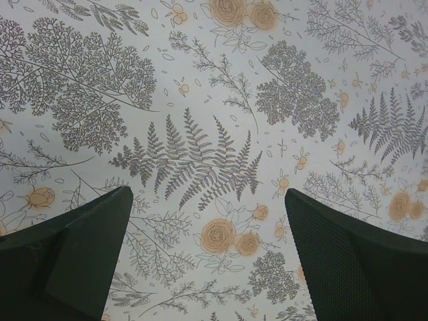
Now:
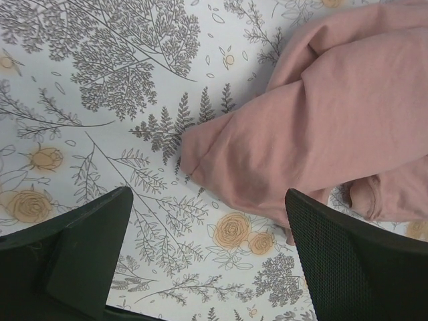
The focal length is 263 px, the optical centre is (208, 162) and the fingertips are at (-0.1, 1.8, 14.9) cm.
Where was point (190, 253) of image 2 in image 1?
[182, 262]
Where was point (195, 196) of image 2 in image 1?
[177, 210]
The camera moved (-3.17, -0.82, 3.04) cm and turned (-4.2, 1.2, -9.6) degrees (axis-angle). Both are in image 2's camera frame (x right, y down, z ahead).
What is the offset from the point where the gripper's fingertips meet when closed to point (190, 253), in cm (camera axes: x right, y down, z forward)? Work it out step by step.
Same point in image 1: (182, 262)
Lens distortion: small
Without the rotation = (182, 262) rotated by (4.2, -1.2, 9.6) degrees = (163, 235)
Shift in x = 163 - 190 = -27 px
Pixels from centre = 163 - 208 = -45 px
Depth = (focal length × move right - pixels from centre × move ahead) / shift = (263 × (-3.17) - (-45) × 3.04) / (-27) = (-833.71 - (-136.8)) / (-27) = -696.91 / (-27) = 25.8 cm
Right of the camera = (x - centre x) × depth / focal length = (190 - 208) × 25.8 / 263 = -1.8 cm
Down from the camera = (y - centre y) × depth / focal length = (253 - 162) × 25.8 / 263 = 8.9 cm
From the fingertips = (right, down, depth) - fingertips = (-1.8, 8.9, 25.8) - (-0.1, 1.8, 14.9) = (-1.7, 7.1, 10.9) cm
Between the fingers? no
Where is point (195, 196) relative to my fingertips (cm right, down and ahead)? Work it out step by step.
Same point in image 1: (177, 210)
Lens distortion: small
Without the rotation = (177, 210) rotated by (4.2, -1.2, 9.6) degrees = (166, 184)
Shift in x = 166 - 195 = -29 px
Pixels from centre = 166 - 208 = -42 px
Depth = (focal length × move right - pixels from centre × move ahead) / shift = (263 × (-3.17) - (-42) × 3.04) / (-29) = (-833.71 - (-127.68)) / (-29) = -706.03 / (-29) = 24.3 cm
Right of the camera = (x - centre x) × depth / focal length = (195 - 208) × 24.3 / 263 = -1.2 cm
Down from the camera = (y - centre y) × depth / focal length = (196 - 162) × 24.3 / 263 = 3.1 cm
From the fingertips = (right, down, depth) - fingertips = (-1.2, 3.1, 24.3) - (-0.1, 1.8, 14.9) = (-1.1, 1.3, 9.4) cm
Between the fingers? no
